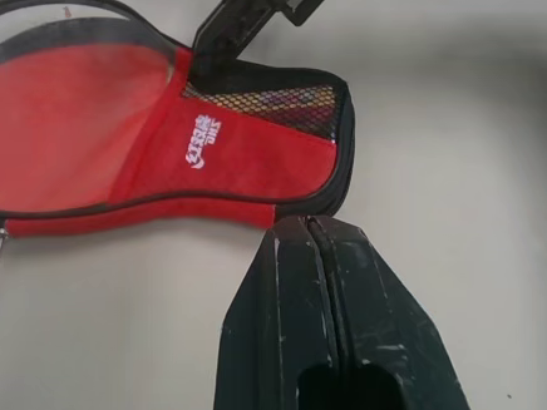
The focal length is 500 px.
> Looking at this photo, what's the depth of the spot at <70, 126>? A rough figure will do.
30 centimetres
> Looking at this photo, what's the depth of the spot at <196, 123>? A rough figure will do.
28 centimetres
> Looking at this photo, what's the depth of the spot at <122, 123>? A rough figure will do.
30 centimetres
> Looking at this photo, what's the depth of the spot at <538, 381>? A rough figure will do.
23 centimetres
